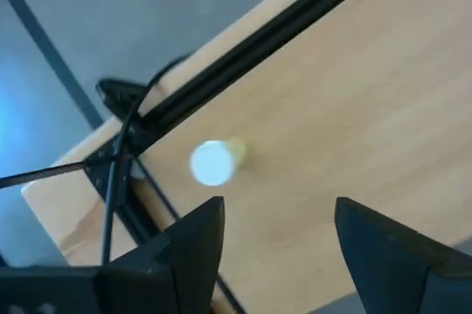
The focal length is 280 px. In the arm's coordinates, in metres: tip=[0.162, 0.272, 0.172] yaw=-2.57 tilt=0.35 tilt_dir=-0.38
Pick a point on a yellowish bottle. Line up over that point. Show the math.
Yellowish bottle: pixel (211, 163)
Spot straight below the gripper: (299, 173)
Gap right in the image ~ -0.048 m
Gap up in the image ~ 0.013 m
Image right, in the arm's axes = (cos(yaw), sin(yaw)) = (cos(-2.57), sin(-2.57)) = (-0.841, -0.541)
Image up, in the arm's axes = (-sin(yaw), cos(yaw)) = (0.541, -0.841)
Move = gap right * image right + gap up * image up = -0.048 * (-0.841, -0.541) + 0.013 * (0.541, -0.841) = (0.047, 0.015) m
Target = tip + move = (0.162, 0.272) + (0.047, 0.015) = (0.209, 0.287) m
Distance to move = sqrt(0.047**2 + 0.015**2) = 0.049 m
Already lined up (within 0.02 m)? 0.049 >= 0.02, so no
